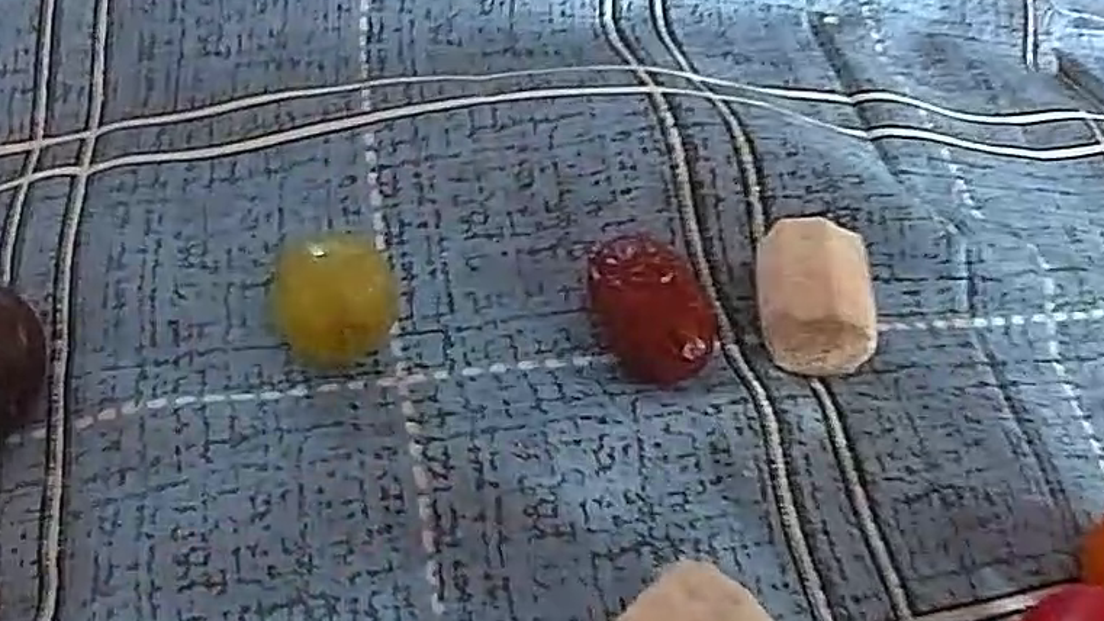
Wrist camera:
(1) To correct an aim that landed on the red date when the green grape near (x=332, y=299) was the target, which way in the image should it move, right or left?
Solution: left
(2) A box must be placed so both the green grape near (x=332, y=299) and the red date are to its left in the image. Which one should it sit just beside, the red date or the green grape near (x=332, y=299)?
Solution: the red date
